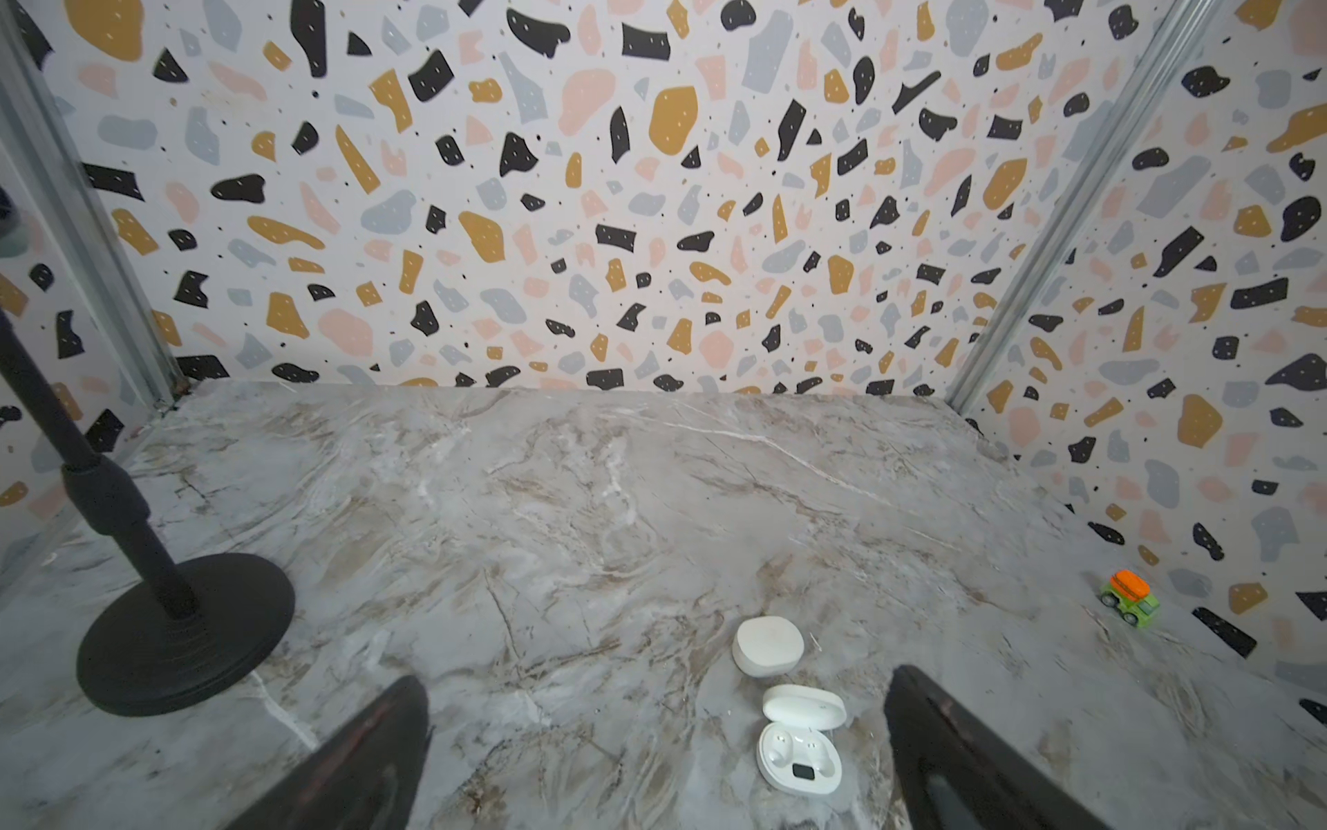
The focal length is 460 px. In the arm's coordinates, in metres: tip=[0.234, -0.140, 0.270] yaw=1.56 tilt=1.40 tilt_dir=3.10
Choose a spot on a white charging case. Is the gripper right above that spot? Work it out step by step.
White charging case: at (799, 762)
Where the gripper would land: below the picture
Offset right in the picture ≈ 0.153 m
Offset up in the picture ≈ 0.091 m
Picture right, in the arm's axes = (cos(yaw), sin(yaw)) = (cos(1.56), sin(1.56)) = (0.011, 1.000)
Picture up, in the arm's axes = (-sin(yaw), cos(yaw)) = (-1.000, 0.011)
Move = offset right × picture right + offset up × picture up = 0.153 × (0.011, 1.000) + 0.091 × (-1.000, 0.011) = (-0.089, 0.154) m
Goal = tip + move = (0.234, -0.140) + (-0.089, 0.154) = (0.145, 0.014) m
Distance to move = √((-0.089)² + 0.154²) = 0.178 m
Lined up (within 0.02 m)? 0.178 ≥ 0.02, so no
